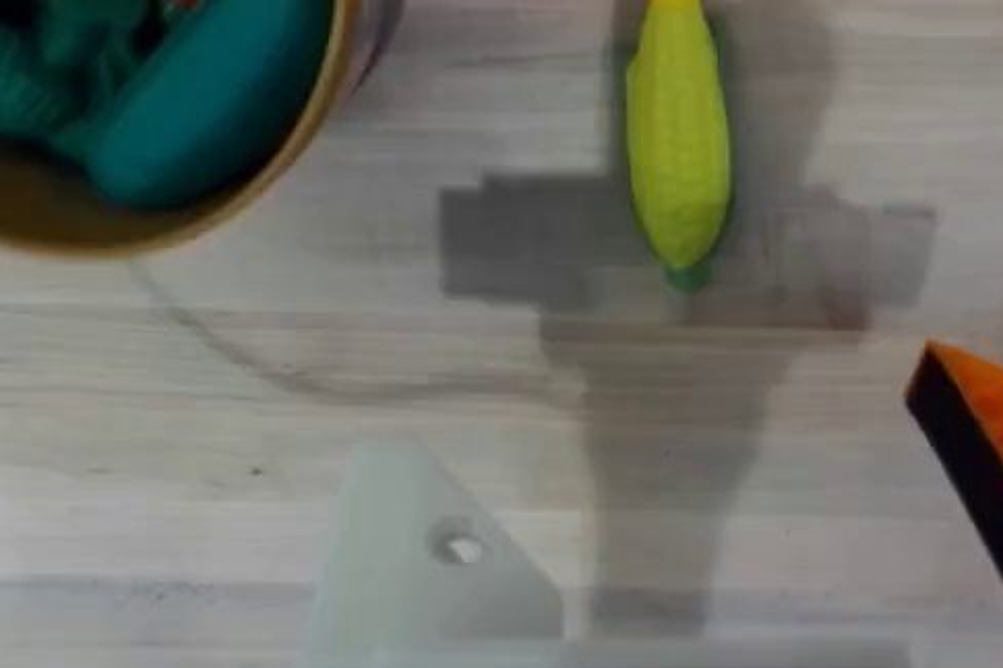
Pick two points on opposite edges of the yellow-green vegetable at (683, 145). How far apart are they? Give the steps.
True size: about 3.3 cm
Edge pixels: (628, 149), (731, 142)
Size in the image = sqrt((731 - 628)^2 + (149 - 142)^2) = 103 px
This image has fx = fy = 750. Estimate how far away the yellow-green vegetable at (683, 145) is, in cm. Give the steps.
Depth = focal length * true size / size in the image = 750 * 3.3 / 103 = 24.0 cm
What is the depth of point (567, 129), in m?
0.274
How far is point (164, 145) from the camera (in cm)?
18.9
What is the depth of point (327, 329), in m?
0.298
